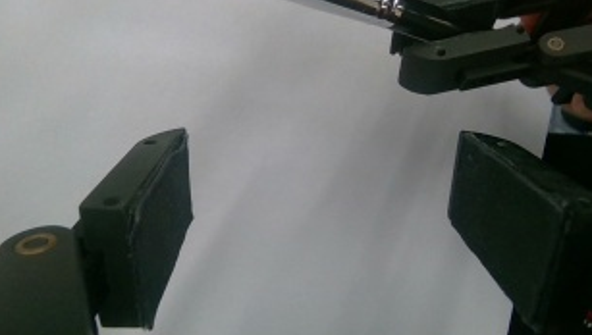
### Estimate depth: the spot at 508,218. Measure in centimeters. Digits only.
8.3

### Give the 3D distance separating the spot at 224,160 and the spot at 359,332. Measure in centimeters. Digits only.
10.1

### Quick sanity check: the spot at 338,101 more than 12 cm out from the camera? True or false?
True

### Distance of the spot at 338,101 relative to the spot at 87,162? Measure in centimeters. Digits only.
13.1

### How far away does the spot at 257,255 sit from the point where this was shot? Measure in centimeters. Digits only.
19.0

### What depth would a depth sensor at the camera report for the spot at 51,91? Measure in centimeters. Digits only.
18.1

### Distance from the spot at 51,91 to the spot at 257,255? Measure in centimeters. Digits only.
11.8

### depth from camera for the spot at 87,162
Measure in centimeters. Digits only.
17.7

